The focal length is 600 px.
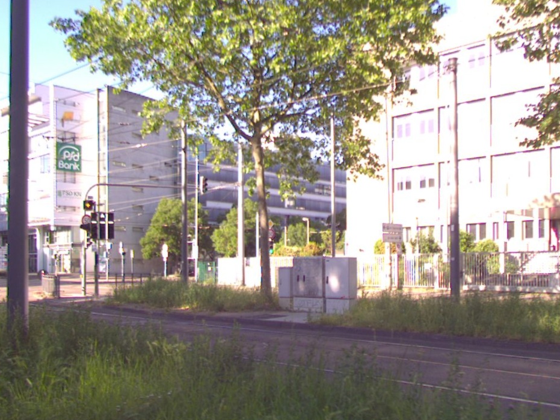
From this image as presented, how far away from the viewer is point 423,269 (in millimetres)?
33627

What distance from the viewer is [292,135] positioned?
839 inches

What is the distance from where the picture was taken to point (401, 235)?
110 ft

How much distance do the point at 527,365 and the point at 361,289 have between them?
284 inches

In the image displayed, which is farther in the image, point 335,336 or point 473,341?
point 335,336

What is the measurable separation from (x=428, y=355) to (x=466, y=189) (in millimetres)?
42126

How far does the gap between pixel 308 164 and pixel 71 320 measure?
642 inches

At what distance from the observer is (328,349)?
418 inches

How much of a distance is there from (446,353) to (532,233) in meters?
44.3

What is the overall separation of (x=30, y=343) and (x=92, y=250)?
1902 cm

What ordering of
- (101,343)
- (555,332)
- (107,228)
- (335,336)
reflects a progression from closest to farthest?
1. (101,343)
2. (555,332)
3. (335,336)
4. (107,228)

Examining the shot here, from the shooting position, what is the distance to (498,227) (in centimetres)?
3886

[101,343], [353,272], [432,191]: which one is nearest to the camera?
[101,343]

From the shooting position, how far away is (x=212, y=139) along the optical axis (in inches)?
900

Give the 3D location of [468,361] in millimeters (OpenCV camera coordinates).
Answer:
(2943, 2285, 9123)

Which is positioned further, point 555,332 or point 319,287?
point 319,287

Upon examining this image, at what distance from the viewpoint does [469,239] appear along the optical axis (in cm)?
4632

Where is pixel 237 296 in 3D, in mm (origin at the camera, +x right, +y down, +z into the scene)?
(-1395, 2846, 20101)

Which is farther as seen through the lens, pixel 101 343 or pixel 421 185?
pixel 421 185

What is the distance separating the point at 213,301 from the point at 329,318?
5.54 metres

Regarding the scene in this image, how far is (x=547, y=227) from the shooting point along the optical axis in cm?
4451

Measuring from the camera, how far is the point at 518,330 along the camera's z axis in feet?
34.7

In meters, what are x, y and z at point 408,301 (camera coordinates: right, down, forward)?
(3.14, 2.17, 14.38)
